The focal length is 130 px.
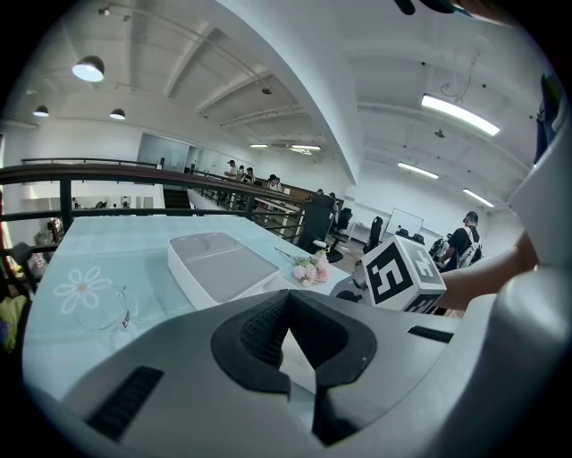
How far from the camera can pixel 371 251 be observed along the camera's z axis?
6.19 inches

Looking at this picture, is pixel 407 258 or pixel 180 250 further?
pixel 180 250

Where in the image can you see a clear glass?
[98,308]

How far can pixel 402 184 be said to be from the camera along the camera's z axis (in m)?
4.339

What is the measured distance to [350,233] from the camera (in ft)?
17.481

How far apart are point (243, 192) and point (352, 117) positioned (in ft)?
10.590

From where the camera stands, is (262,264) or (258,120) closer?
(262,264)

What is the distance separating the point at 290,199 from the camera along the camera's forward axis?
185.0cm

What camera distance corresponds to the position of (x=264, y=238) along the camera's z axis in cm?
77.4

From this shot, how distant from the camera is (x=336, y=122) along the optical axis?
1.953 m

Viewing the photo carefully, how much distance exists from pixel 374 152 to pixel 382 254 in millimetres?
6051

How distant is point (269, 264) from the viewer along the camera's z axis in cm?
37.5

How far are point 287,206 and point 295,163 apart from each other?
370.2cm

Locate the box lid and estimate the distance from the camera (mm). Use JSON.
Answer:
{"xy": [219, 268], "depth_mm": 288}

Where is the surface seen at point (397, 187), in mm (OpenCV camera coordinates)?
(4439, -1599, 4455)

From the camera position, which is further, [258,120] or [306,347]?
[258,120]

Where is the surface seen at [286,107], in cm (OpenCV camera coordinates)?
(-2.1, -375.1, 343.6)

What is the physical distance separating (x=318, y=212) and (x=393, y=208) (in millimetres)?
4571

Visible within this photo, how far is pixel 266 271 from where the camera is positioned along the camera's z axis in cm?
34.3
